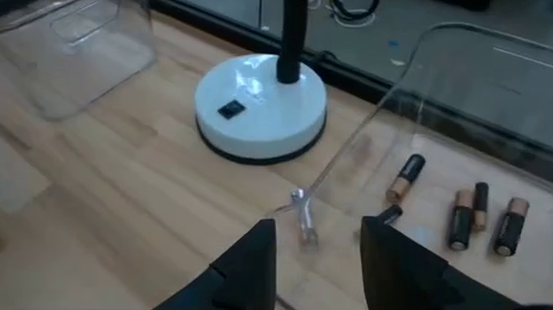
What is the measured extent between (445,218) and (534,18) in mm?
2325

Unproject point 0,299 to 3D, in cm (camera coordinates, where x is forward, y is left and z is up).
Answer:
(25.5, 19.3, -10.1)

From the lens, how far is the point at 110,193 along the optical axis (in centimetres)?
31.3

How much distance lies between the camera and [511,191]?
1.014ft

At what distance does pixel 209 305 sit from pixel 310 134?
0.282m

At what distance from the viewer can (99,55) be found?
0.366 m

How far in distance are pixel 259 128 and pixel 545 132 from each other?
0.234 meters

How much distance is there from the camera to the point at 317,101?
1.127 ft

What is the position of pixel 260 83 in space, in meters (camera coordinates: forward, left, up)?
(0.359, 0.015, 0.068)

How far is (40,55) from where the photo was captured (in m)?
0.323

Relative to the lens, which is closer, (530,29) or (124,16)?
(124,16)

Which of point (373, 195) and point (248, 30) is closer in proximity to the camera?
point (373, 195)

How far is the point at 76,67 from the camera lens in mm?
354

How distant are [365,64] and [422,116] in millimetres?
1528

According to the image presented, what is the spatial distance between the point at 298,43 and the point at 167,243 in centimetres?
20.2

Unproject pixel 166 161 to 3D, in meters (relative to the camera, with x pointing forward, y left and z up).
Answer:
(0.336, 0.099, -0.006)

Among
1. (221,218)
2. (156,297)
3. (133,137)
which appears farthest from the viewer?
(133,137)

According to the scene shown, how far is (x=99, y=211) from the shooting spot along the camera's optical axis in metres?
0.301

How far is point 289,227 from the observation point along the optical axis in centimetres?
29.0

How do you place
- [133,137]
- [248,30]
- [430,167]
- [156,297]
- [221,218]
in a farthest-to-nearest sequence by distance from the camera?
[248,30], [133,137], [430,167], [221,218], [156,297]

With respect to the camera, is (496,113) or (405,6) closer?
(496,113)

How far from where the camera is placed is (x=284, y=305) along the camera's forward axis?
0.822 ft

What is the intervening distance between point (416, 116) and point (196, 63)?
24.7 centimetres
